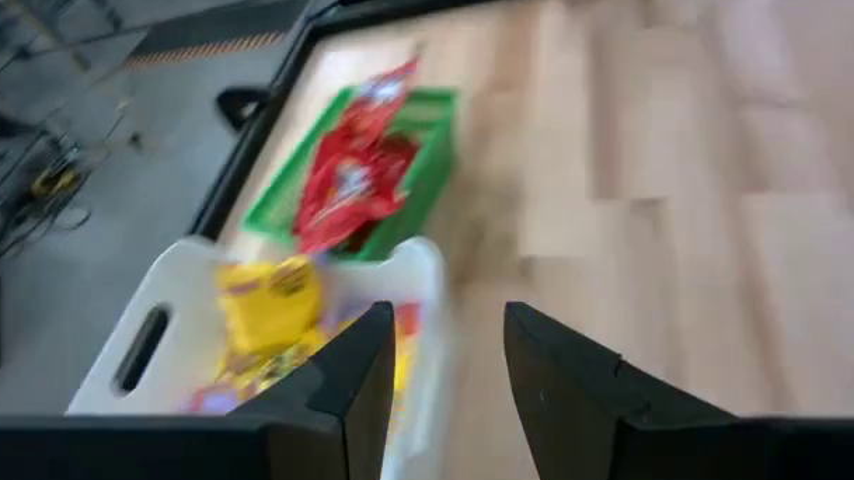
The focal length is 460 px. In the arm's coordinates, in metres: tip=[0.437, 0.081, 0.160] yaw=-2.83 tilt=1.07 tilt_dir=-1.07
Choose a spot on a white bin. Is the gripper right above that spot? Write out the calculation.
White bin: pixel (400, 280)
Spot straight below the gripper: (534, 474)
Gap right in the picture ≈ -0.053 m
Gap up in the picture ≈ 0.095 m
Picture right, in the arm's axes = (cos(yaw), sin(yaw)) = (cos(-2.83), sin(-2.83)) = (-0.952, -0.307)
Picture up, in the arm's axes = (-sin(yaw), cos(yaw)) = (0.307, -0.952)
Move = gap right × picture right + gap up × picture up = -0.053 × (-0.952, -0.307) + 0.095 × (0.307, -0.952) = (0.080, -0.074) m
Target = tip + move = (0.437, 0.081) + (0.080, -0.074) = (0.517, 0.007) m
Length of the move = √(0.080² + (-0.074)²) = 0.109 m
Lined up (within 0.02 m)? 0.109 ≥ 0.02, so no
